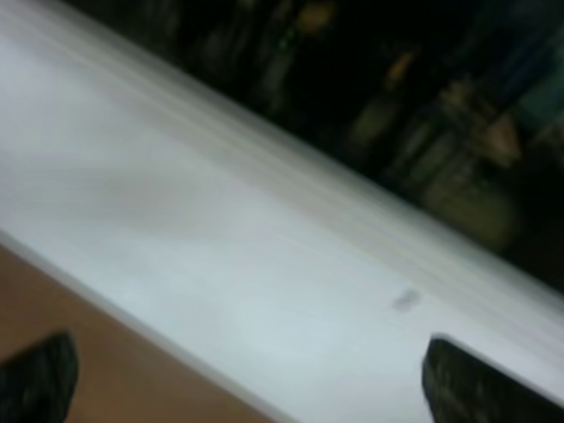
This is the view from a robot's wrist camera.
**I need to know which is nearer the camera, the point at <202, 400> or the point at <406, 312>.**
The point at <406, 312>

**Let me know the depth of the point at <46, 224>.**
About 0.549 m

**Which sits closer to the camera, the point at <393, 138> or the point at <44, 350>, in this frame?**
The point at <44, 350>

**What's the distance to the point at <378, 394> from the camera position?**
About 0.499 m

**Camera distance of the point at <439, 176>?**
About 1.413 m

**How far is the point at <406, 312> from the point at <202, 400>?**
About 0.349 m

